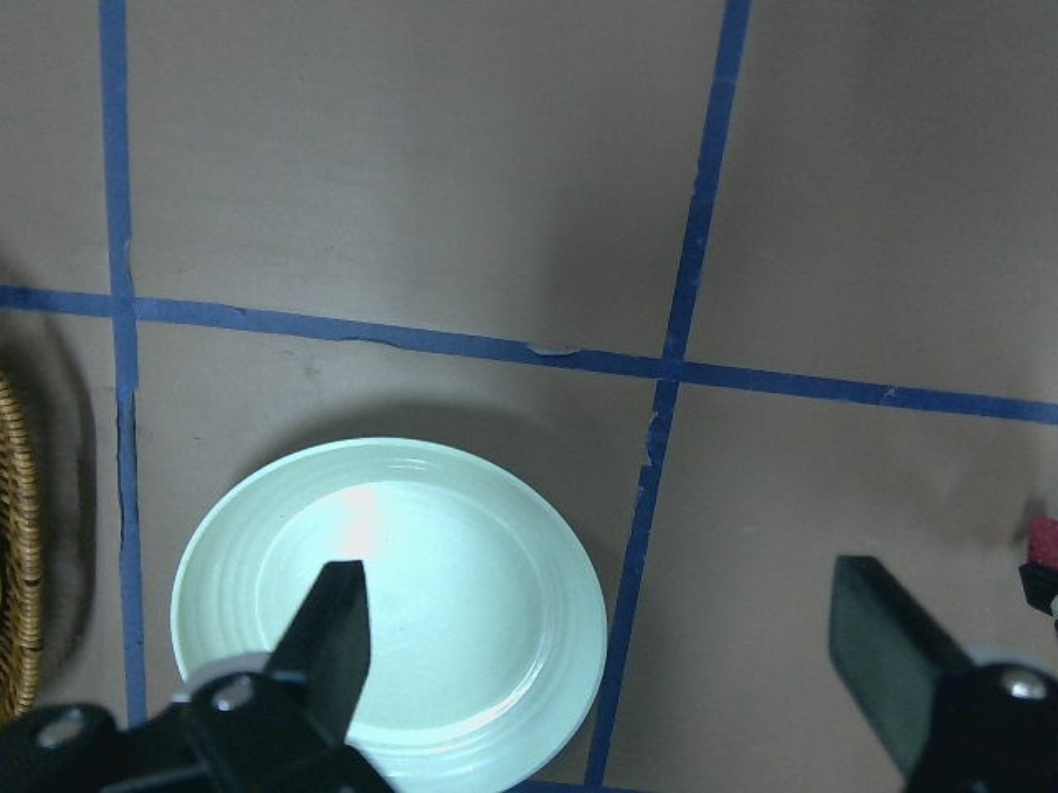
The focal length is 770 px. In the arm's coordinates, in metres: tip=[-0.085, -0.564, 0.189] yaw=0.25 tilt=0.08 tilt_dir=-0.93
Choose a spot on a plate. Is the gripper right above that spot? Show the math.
Plate: pixel (486, 610)
Spot straight below the gripper: (565, 366)
Offset right in the picture ≈ -0.038 m
Offset up in the picture ≈ -0.118 m
Picture right, in the arm's axes = (cos(yaw), sin(yaw)) = (cos(0.25), sin(0.25)) = (0.969, 0.247)
Picture up, in the arm's axes = (-sin(yaw), cos(yaw)) = (-0.247, 0.969)
Move = offset right * picture right + offset up * picture up = -0.038 * (0.969, 0.247) + (-0.118) * (-0.247, 0.969) = (-0.008, -0.124) m
Goal = tip + move = (-0.085, -0.564) + (-0.008, -0.124) = (-0.093, -0.688) m
Distance to move = sqrt((-0.008)^2 + (-0.124)^2) = 0.124 m
Lined up (within 0.02 m)? 0.124 >= 0.02, so no
